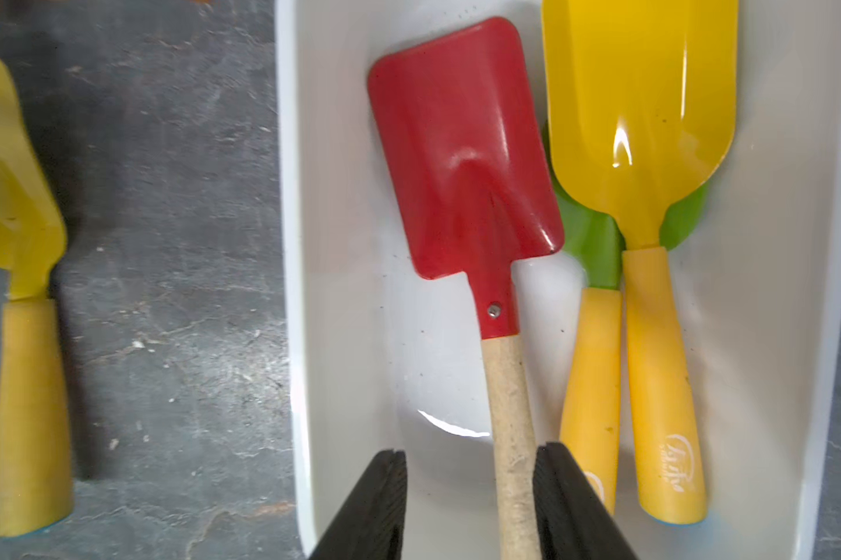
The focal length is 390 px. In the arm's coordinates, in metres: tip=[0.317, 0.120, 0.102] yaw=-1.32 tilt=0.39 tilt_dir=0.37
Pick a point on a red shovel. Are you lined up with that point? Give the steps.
Red shovel: at (449, 89)
Where the gripper would land: (479, 374)
Offset right in the picture ≈ -0.013 m
Offset up in the picture ≈ 0.107 m
Picture right, in the arm's axes = (cos(yaw), sin(yaw)) = (cos(-1.32), sin(-1.32)) = (0.248, -0.969)
Picture up, in the arm's axes = (-sin(yaw), cos(yaw)) = (0.969, 0.248)
Move = offset right × picture right + offset up × picture up = -0.013 × (0.248, -0.969) + 0.107 × (0.969, 0.248) = (0.100, 0.039) m
New position = tip + move = (0.317, 0.120) + (0.100, 0.039) = (0.417, 0.159) m
Length of the move = √(0.100² + 0.039²) = 0.107 m
Lined up (within 0.02 m)? 0.107 ≥ 0.02, so no
